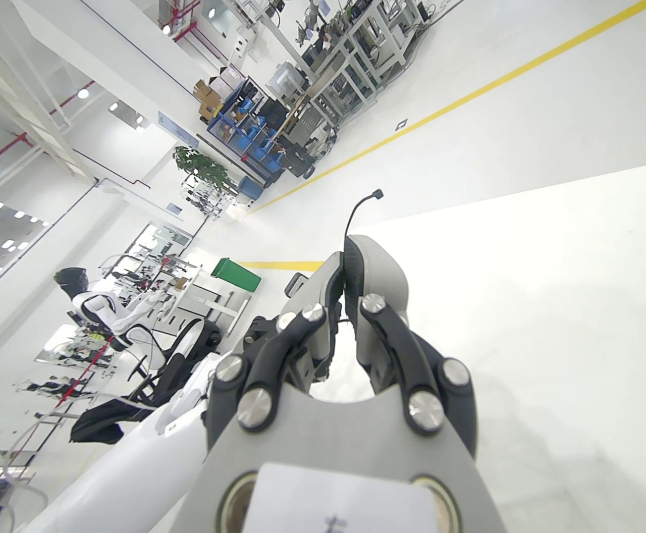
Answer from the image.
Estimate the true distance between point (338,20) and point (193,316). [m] approx. 4.485 meters
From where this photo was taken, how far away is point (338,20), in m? approx. 3.091 meters
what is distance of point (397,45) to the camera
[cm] approx. 299.1 centimeters
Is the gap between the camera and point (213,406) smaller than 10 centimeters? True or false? true
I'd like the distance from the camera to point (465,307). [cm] approx. 31.4 centimeters
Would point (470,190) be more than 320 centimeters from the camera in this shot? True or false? false
